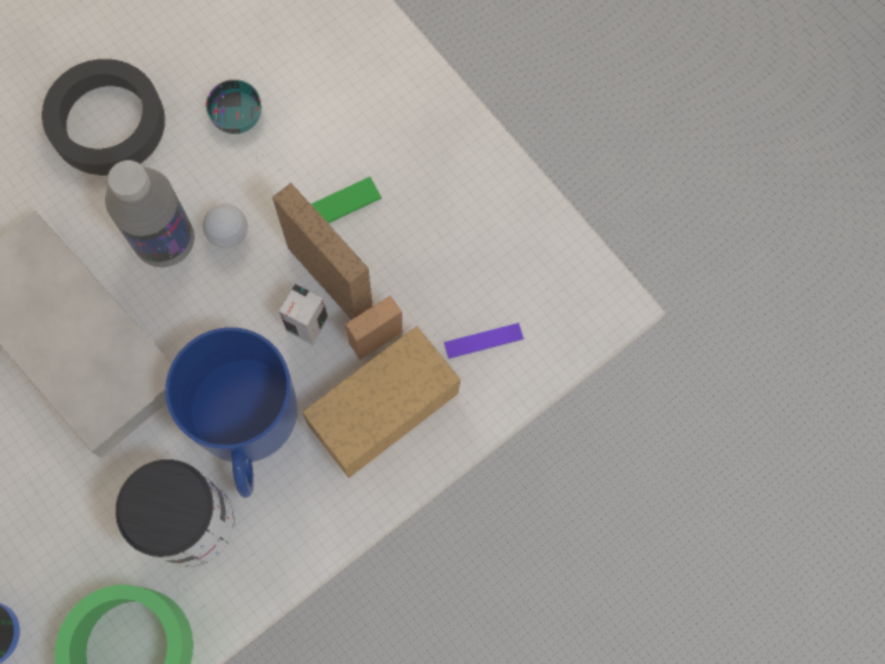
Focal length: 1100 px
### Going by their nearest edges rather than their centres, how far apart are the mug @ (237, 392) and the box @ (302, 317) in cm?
3.0 centimetres.

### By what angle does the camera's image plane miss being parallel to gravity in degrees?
74 deg.

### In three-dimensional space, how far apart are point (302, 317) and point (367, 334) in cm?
5.7 centimetres.

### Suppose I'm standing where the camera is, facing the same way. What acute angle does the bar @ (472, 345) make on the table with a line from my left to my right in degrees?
15 deg.

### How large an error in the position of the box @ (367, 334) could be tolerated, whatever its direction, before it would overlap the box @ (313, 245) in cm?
1.0 centimetres.

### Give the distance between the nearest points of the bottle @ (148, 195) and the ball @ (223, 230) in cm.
1.1 centimetres.

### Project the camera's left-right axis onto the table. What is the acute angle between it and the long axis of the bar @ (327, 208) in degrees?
28 deg.

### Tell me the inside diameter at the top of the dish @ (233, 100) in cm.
4.9 centimetres.

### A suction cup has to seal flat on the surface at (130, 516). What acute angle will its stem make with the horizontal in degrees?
90 deg.

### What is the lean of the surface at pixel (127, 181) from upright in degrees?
90 deg.

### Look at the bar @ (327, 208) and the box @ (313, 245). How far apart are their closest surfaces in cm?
1.5 centimetres.

